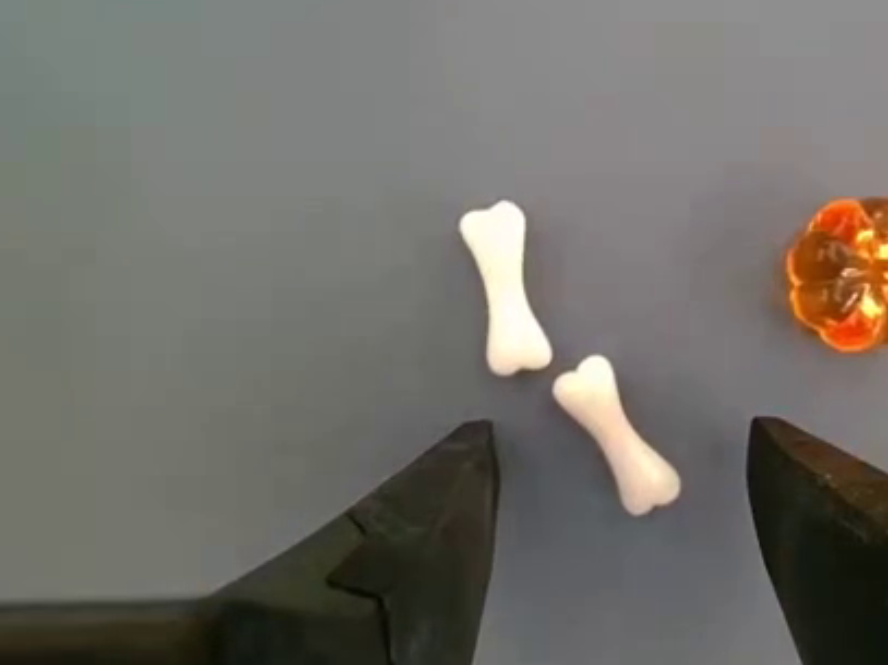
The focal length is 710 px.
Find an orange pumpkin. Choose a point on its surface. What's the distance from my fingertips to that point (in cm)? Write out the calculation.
Where the fingertips would meet: pixel (613, 463), depth ≈ 10.9 cm
Orange pumpkin: pixel (865, 273), depth ≈ 10.6 cm
Forward = object depth − fingertip depth = 10.6 − 10.9 = -0.3 cm
Right of the fingertips ≈ 3.8 cm
Down from the fingertips ≈ -2.9 cm
Straight-line distance = √(forward² + right² + down²) = √((-0.3)² + 3.8² + (-2.9)²) = 4.8 cm
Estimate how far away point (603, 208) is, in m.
0.109
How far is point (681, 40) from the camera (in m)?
0.109
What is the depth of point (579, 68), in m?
0.107
